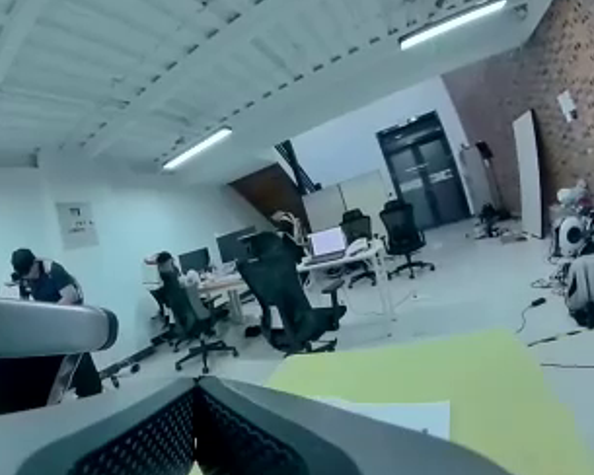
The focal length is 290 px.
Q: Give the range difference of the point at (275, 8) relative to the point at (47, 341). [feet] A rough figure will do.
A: around 6 ft
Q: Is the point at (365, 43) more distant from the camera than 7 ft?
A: yes
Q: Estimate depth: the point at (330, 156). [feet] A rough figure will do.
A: around 19 ft
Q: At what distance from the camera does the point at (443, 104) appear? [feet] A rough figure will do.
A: around 19 ft
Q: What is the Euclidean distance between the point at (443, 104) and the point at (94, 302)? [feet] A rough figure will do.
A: around 23 ft
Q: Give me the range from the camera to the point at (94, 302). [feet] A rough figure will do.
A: around 9 ft
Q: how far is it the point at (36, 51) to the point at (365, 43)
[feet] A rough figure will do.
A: around 11 ft
